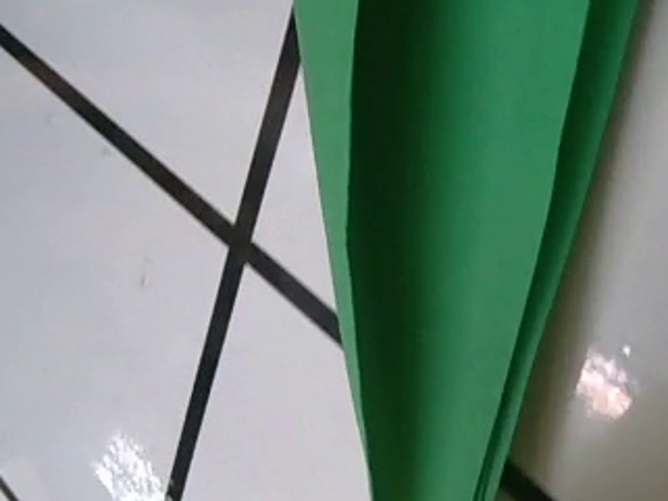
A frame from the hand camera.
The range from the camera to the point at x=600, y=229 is 0.081 m.
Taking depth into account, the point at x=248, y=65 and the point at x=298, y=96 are 0.010 m apart.
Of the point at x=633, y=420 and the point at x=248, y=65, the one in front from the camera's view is the point at x=633, y=420.
